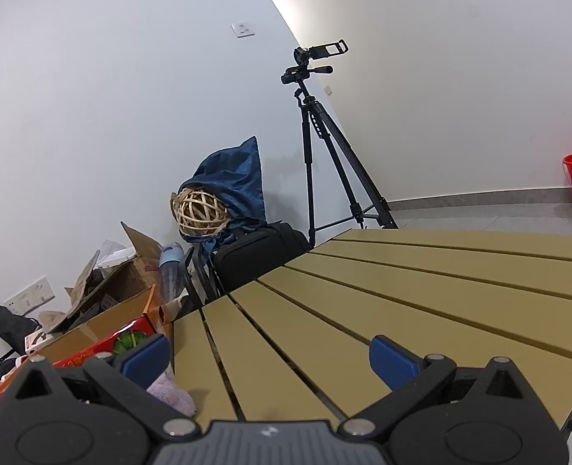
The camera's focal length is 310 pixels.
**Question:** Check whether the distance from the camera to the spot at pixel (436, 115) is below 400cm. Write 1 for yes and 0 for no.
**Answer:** 1

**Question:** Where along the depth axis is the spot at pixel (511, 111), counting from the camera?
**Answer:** roughly 139.0cm

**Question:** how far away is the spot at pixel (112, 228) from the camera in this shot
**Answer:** roughly 100.9cm

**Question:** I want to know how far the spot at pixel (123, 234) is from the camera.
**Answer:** roughly 102.5cm

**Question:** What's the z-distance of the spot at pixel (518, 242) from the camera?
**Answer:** roughly 26.5cm

